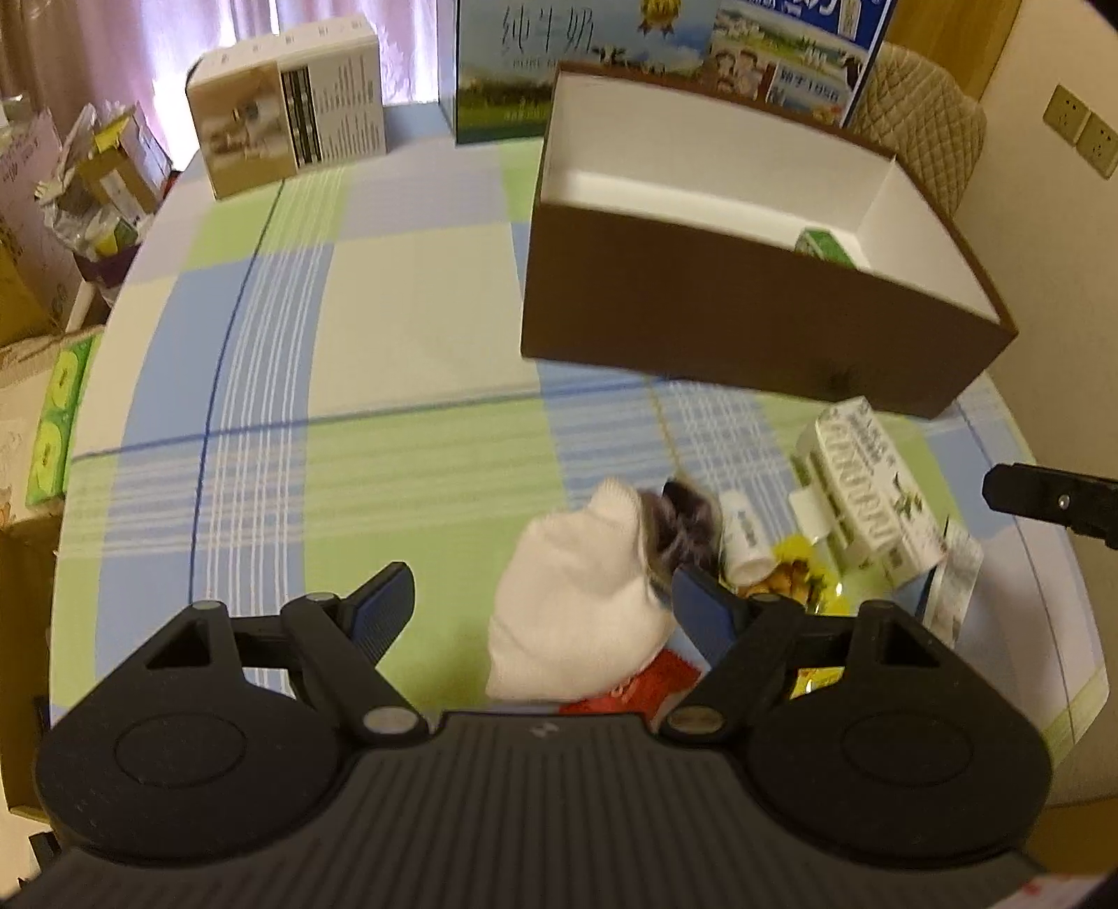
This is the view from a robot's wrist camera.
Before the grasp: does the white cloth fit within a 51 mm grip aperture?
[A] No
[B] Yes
A
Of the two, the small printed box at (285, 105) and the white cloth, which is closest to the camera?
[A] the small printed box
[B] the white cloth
B
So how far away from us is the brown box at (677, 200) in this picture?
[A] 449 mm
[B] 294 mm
A
